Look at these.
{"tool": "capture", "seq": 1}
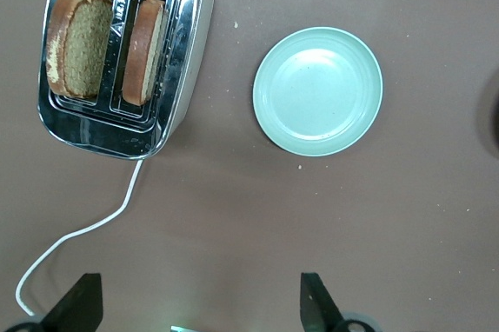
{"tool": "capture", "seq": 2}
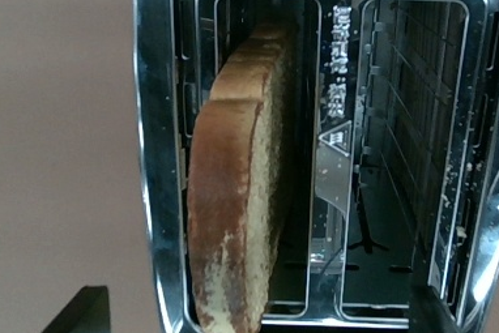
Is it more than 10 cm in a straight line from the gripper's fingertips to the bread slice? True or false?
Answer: False
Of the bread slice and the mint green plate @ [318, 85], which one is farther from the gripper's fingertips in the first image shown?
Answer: mint green plate
